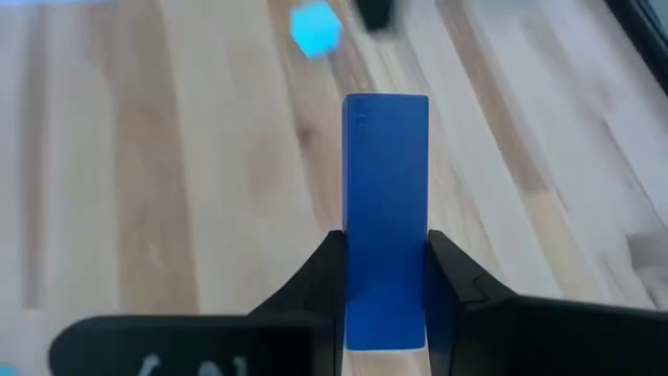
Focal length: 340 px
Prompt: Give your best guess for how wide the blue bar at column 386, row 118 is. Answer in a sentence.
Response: A grasp on the blue bar at column 386, row 118 requires a jaw opening of about 2.4cm.

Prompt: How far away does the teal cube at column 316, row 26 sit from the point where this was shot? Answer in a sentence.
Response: Along the camera's viewing axis, the teal cube at column 316, row 26 is 29.4cm out.

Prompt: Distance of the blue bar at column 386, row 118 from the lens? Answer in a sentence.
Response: Relative to the camera, the blue bar at column 386, row 118 sits at a depth of 9.7cm.

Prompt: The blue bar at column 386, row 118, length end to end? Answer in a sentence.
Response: The physical length of the blue bar at column 386, row 118 comes to roughly 7.3cm.

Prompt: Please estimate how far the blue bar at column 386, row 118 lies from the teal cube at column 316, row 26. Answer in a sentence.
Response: Measured in 3D, the distance from the blue bar at column 386, row 118 to the teal cube at column 316, row 26 is 23.4cm.

